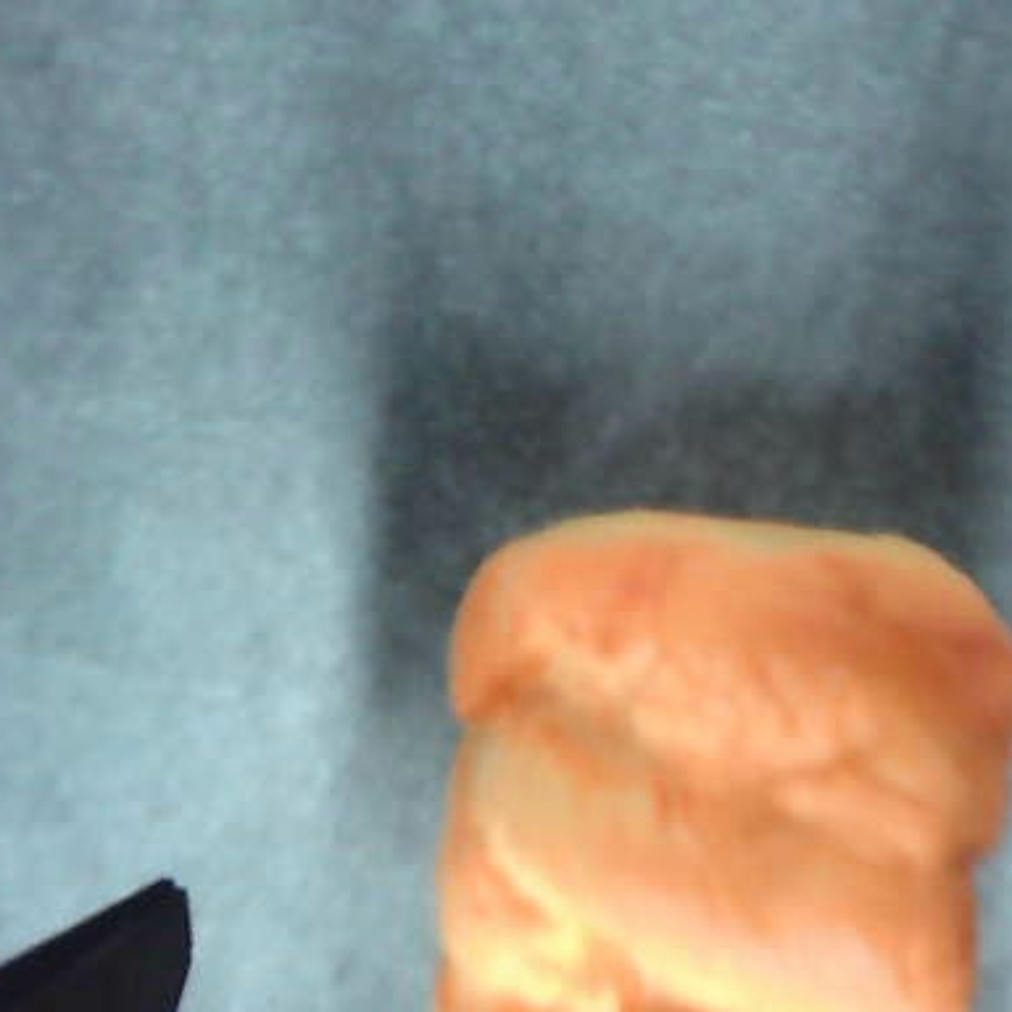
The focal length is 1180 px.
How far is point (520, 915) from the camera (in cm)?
11.1
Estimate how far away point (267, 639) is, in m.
0.157
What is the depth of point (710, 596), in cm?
10.9
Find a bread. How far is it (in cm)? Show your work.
Pixel: (728, 797)
Edges: (442, 882), (973, 911)
Span in the image = √((973 − 442)² + (911 − 882)²) = 532 px
True span ≈ 5.0 cm
Depth = focal length × true span ÷ span in the image = 1180 × 5.0 ÷ 532 = 11.1 cm
